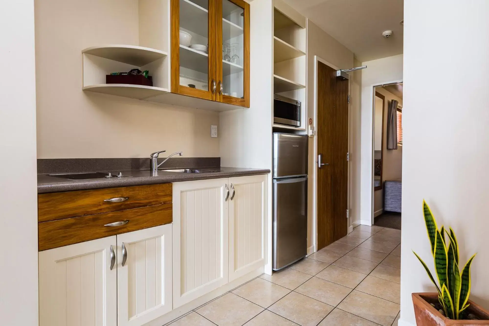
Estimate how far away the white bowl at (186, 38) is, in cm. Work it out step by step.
Opposite edges: (185, 31), (185, 46)
Actual size ≈ 10.5 cm
Size in pixels = 46 - 31 = 15 px
Focal length ≈ 270 px
Depth = focal length * actual size / size in pixels = 270 * 10.5 / 15 = 189.0 cm
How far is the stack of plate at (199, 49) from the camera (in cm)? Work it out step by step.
Opposite edges: (189, 46), (207, 50)
Actual size ≈ 13.8 cm
Size in pixels = sqrt((207 - 189)^2 + (50 - 46)^2) = 18 px
Depth = focal length * actual size / size in pixels = 270 * 13.8 / 18 = 207.0 cm
